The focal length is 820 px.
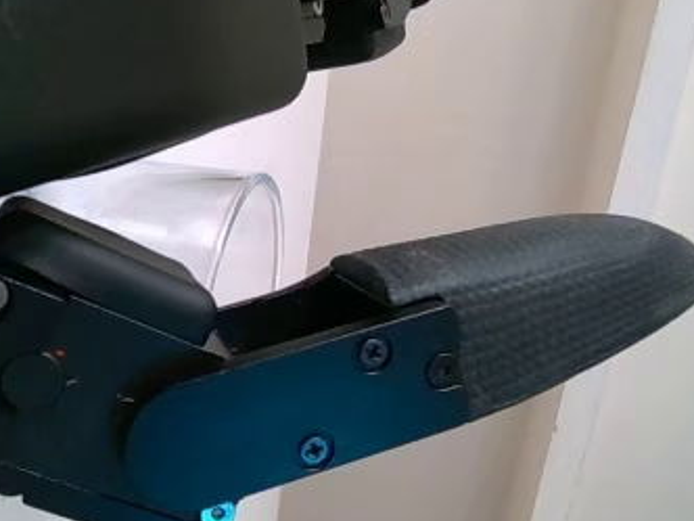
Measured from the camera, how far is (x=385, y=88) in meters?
0.645

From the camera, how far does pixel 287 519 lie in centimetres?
78.2

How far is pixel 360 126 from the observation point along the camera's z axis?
0.655m

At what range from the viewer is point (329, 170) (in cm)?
66.9

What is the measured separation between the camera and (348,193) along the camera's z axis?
673 mm

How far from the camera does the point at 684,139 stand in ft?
2.072

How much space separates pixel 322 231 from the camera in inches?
26.90

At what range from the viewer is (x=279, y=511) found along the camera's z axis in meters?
0.765
